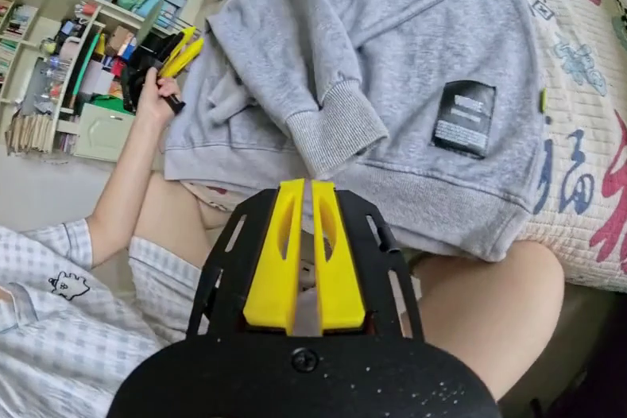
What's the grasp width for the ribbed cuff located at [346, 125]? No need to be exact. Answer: about 4 in
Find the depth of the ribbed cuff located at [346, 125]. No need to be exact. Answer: about 9 in
